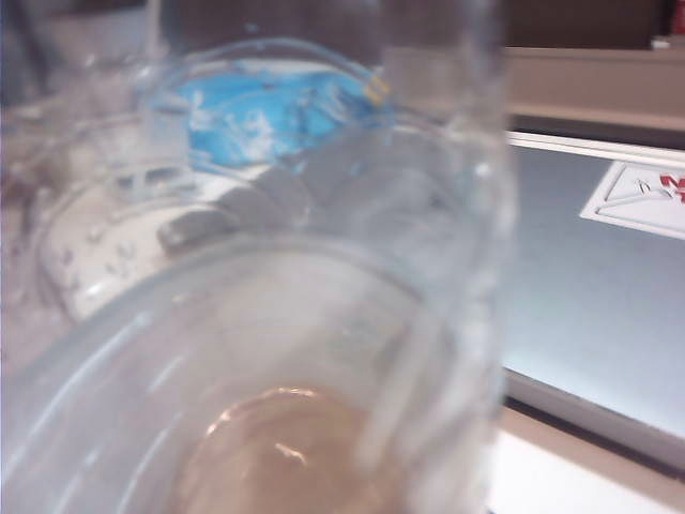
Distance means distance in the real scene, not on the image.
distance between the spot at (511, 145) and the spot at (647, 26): 0.212 metres
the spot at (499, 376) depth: 0.199 metres
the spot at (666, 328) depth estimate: 0.202 metres
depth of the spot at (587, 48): 0.464 metres
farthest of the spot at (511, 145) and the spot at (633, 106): The spot at (633, 106)
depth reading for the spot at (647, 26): 0.453 metres
